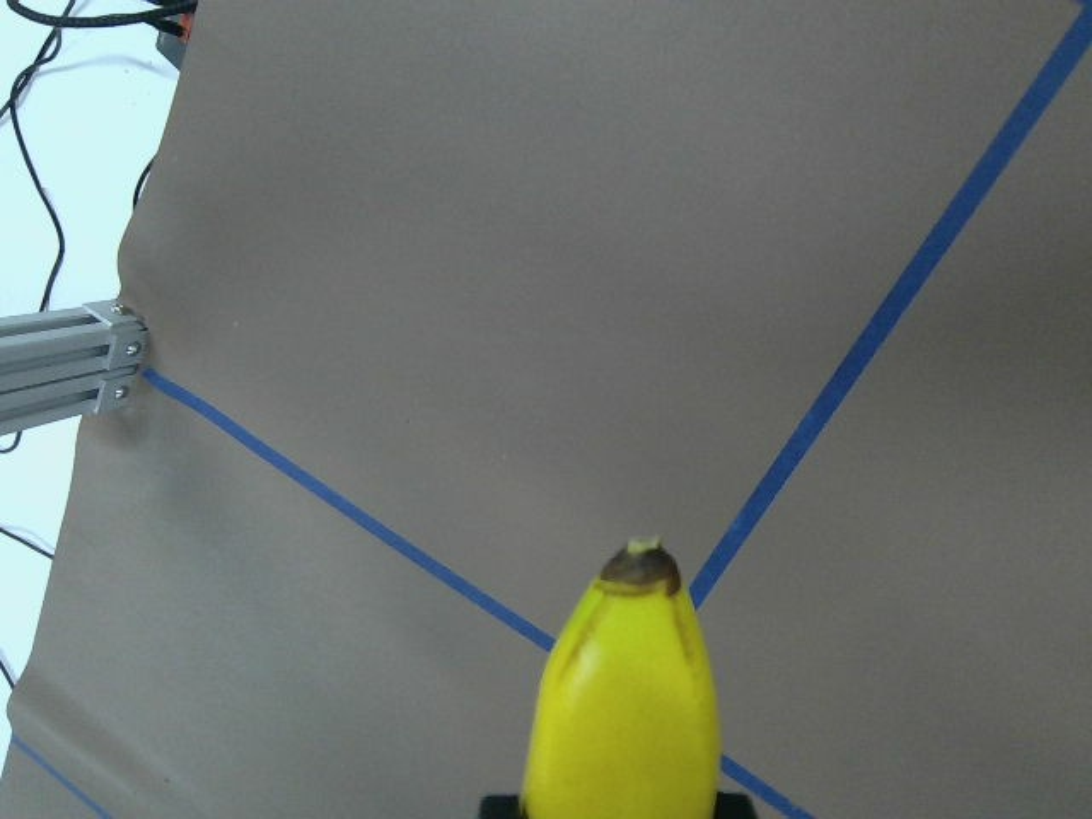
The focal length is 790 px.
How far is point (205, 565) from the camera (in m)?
0.537
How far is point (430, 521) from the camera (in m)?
0.463
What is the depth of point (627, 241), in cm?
38.3
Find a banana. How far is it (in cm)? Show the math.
Position in the image: (627, 726)
Edge pixels: (543, 678), (712, 678)
Size in pixels = 712 − 543 = 169 px
Real size ≈ 3.2 cm
Depth = focal length × real size ÷ size in pixels = 790 × 3.2 ÷ 169 = 15.0 cm
